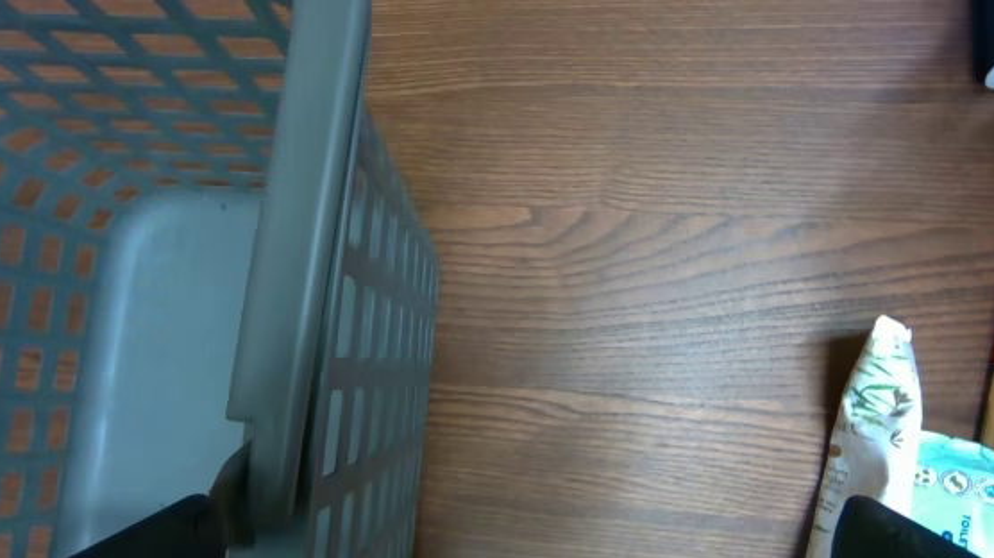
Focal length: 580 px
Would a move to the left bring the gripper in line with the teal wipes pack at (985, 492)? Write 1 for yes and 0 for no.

0

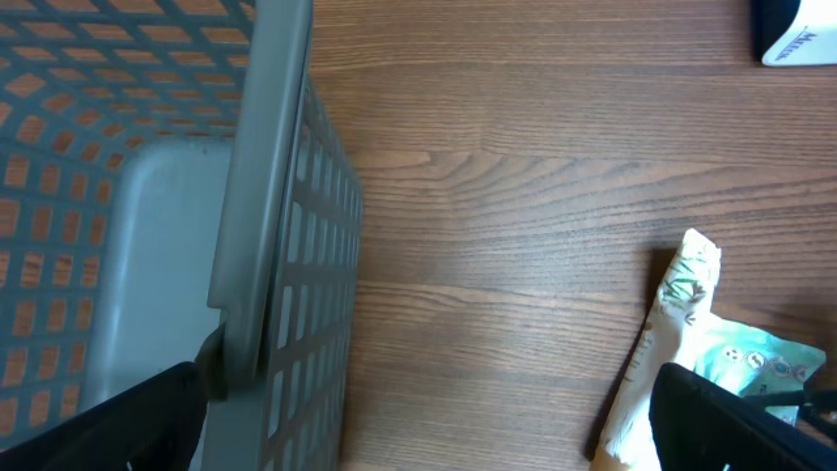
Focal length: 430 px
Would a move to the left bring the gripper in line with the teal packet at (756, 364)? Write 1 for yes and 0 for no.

0

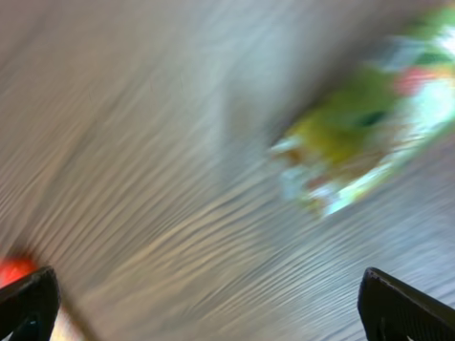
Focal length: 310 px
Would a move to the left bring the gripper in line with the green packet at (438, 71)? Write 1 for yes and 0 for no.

0

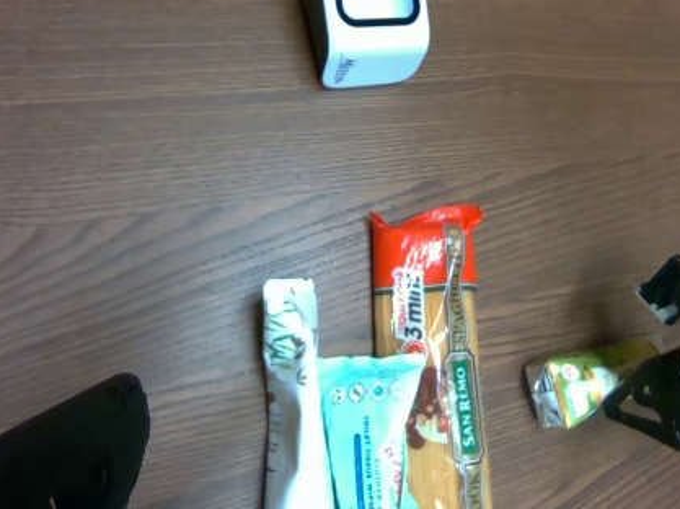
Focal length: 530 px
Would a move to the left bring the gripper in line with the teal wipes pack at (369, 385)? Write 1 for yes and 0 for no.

1

